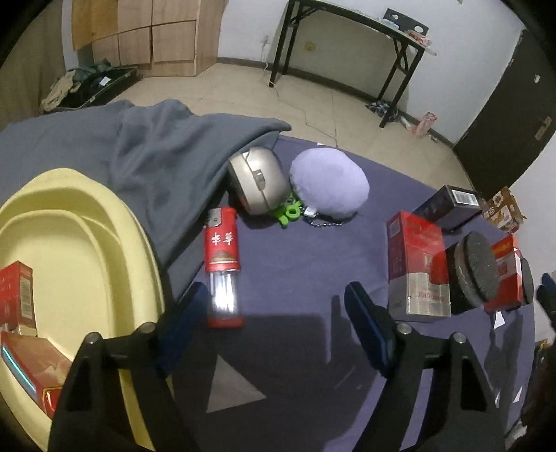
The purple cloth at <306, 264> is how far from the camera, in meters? 0.157 meters
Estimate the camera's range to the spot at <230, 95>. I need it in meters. 1.154 meters
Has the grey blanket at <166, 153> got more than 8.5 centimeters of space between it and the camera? yes
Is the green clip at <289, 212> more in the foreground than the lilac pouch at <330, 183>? no
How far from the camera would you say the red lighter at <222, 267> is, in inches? 5.6 inches
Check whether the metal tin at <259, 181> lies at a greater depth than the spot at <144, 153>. no
